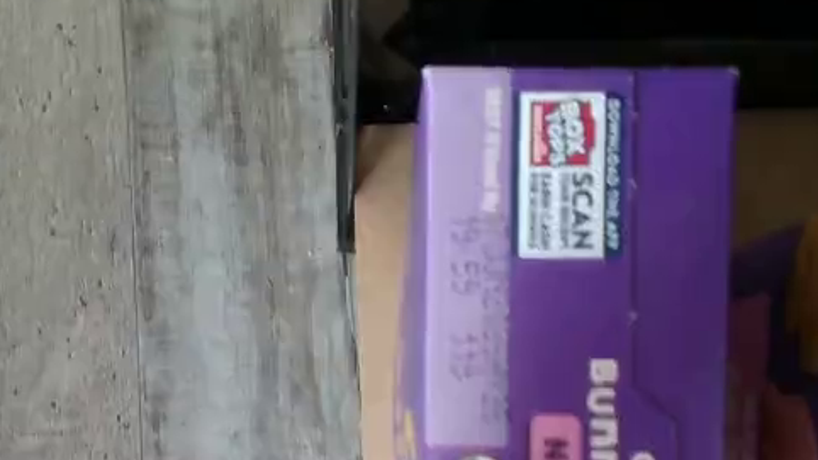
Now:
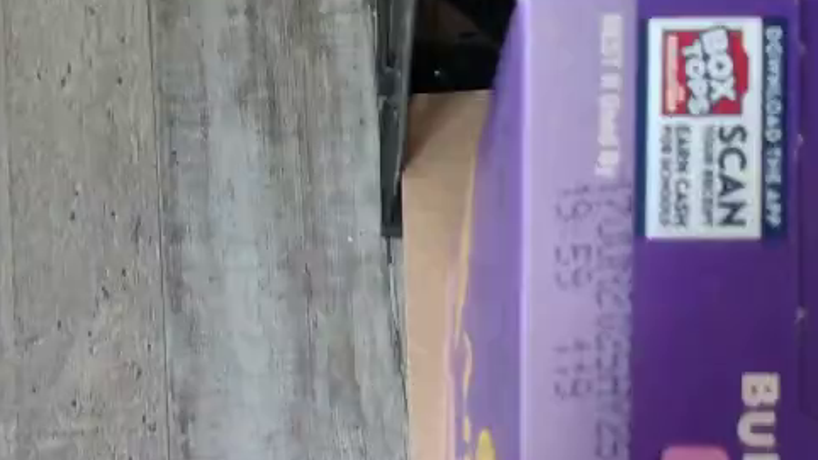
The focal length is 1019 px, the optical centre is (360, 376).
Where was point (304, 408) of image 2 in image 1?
[267, 408]
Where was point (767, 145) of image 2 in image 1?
[608, 188]
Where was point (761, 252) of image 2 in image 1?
[604, 268]
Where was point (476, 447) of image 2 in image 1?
[403, 425]
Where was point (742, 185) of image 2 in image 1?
[590, 218]
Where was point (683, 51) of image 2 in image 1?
[546, 117]
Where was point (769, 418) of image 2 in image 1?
[610, 392]
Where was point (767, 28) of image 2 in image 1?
[609, 100]
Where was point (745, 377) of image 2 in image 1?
[592, 362]
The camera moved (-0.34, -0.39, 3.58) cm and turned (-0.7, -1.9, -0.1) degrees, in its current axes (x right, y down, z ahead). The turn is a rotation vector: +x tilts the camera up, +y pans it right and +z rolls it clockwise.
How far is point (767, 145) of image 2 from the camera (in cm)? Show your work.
Same point in image 1: (608, 188)
Lens distortion: small
Corrected for the turn = (608, 188) rotated by (0.7, 1.9, 0.1) degrees = (645, 174)
Disparity in x = 645 − 767 = -122 px
Pixels from centre = 645 − 360 = 285 px
Depth = (focal length × move right − pixels from centre × move ahead) ÷ disparity = (1019 × (-0.34) − 285 × 3.58) ÷ (-122) = (-346.46 − 1020.3) ÷ (-122) = -1366.76 ÷ (-122) = 11.2 cm
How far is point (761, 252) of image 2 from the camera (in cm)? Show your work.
Same point in image 1: (604, 268)
Lens distortion: small
Corrected for the turn = (604, 268) rotated by (0.7, 1.9, 0.1) degrees = (641, 255)
Disparity in x = 641 − 761 = -120 px
Pixels from centre = 641 − 360 = 281 px
Depth = (focal length × move right − pixels from centre × move ahead) ÷ disparity = (1019 × (-0.34) − 281 × 3.58) ÷ (-120) = (-346.46 − 1005.98) ÷ (-120) = -1352.44 ÷ (-120) = 11.3 cm
